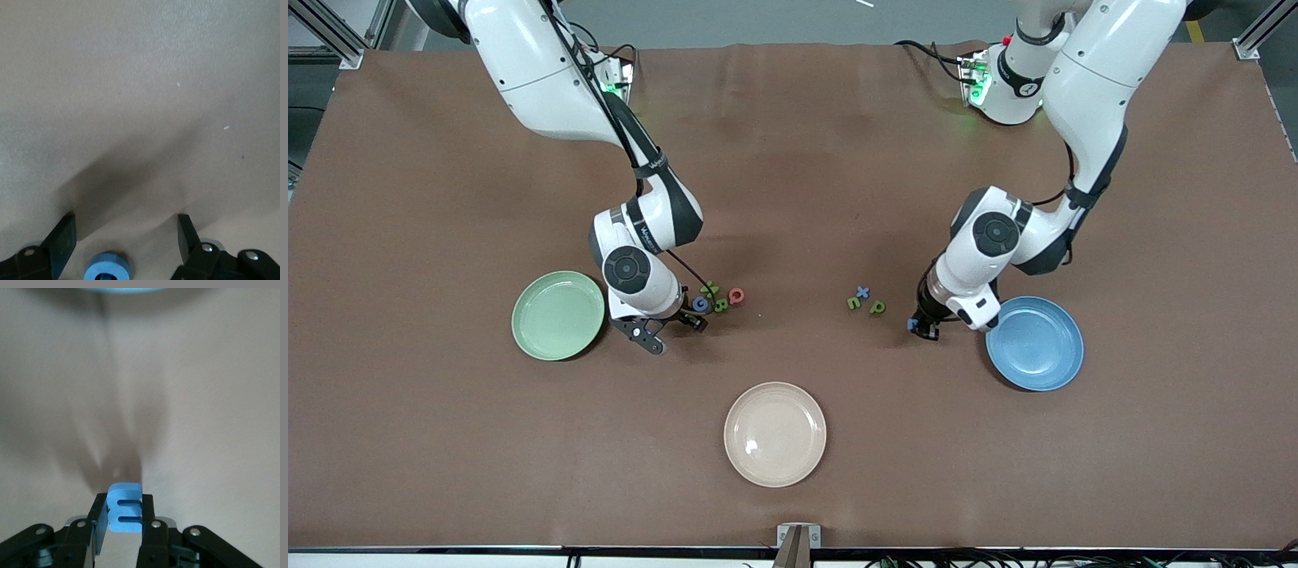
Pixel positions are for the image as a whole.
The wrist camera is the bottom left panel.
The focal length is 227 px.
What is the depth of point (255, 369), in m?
0.16
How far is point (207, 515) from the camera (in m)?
0.19
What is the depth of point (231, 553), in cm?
9.4
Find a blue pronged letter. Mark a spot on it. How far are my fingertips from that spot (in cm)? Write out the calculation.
Where the fingertips would meet: at (124, 515), depth ≈ 16.4 cm
Blue pronged letter: at (124, 507), depth ≈ 14.3 cm
Forward = object depth − fingertip depth = 14.3 − 16.4 = -2.1 cm
Right of the fingertips ≈ 0.2 cm
Down from the fingertips ≈ -1.4 cm
Straight-line distance = √(forward² + right² + down²) = √((-2.1)² + 0.2² + (-1.4)²) = 2.5 cm
